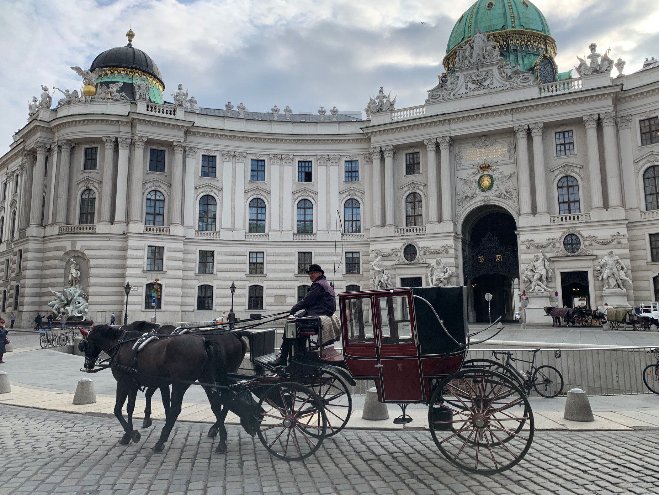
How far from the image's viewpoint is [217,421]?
25.5ft

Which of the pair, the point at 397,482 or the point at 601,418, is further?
the point at 601,418

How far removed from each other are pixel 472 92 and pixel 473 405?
126 ft

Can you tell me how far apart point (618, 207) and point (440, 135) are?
14.4m

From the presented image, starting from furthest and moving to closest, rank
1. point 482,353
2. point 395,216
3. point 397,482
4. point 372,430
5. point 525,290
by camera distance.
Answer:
1. point 395,216
2. point 525,290
3. point 482,353
4. point 372,430
5. point 397,482

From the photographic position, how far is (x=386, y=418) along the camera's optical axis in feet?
32.1

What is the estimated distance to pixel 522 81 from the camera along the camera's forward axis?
38.9 meters

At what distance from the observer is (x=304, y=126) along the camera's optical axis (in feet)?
148

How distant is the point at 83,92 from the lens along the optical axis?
42.8 metres

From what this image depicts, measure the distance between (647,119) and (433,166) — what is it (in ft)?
52.0

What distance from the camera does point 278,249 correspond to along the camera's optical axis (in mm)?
43235

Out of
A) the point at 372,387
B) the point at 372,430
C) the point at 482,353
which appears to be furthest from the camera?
the point at 482,353

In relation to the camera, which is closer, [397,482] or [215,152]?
[397,482]

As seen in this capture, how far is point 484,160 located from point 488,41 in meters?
10.0

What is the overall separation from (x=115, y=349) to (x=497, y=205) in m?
36.7

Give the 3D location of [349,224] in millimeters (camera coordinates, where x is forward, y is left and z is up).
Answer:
(44257, -1805, 2108)

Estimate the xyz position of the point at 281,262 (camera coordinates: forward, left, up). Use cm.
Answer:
(4305, 423, -129)

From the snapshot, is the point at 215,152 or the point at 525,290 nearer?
the point at 525,290

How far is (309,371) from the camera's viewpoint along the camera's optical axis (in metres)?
8.05

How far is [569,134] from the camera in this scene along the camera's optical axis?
38058mm

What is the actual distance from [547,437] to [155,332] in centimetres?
706

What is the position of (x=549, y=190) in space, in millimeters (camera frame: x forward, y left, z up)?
(37906, -17081, 4411)

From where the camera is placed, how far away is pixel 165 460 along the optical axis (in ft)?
23.6
